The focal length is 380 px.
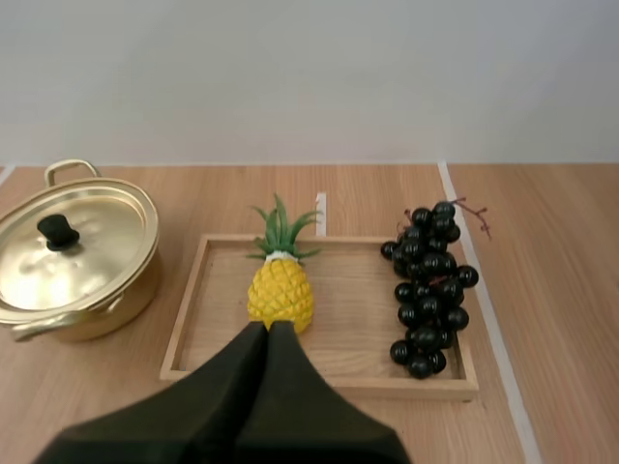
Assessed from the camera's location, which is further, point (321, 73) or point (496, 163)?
point (496, 163)

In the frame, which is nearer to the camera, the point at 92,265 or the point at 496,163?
the point at 92,265

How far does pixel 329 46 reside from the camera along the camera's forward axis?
39.5cm

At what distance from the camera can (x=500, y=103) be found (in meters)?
0.443

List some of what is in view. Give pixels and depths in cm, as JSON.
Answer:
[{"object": "leafy crown", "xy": [280, 230], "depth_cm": 36.3}]

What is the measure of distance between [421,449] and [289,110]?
379 millimetres

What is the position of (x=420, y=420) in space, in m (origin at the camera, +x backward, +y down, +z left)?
(-0.305, 0.151, -0.087)

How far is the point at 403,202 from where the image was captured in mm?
467

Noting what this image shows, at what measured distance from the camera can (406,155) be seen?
505 millimetres

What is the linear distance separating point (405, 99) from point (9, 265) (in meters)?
0.439

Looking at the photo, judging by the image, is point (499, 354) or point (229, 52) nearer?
point (499, 354)

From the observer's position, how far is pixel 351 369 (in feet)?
1.072

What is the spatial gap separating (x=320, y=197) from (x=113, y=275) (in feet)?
0.830

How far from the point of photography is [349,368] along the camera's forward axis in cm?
32.7

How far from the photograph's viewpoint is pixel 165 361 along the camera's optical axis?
0.320m

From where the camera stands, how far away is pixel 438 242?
0.345 metres

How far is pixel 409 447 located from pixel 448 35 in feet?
1.278

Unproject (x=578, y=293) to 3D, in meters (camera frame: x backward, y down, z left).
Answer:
(-0.375, 0.058, -0.268)
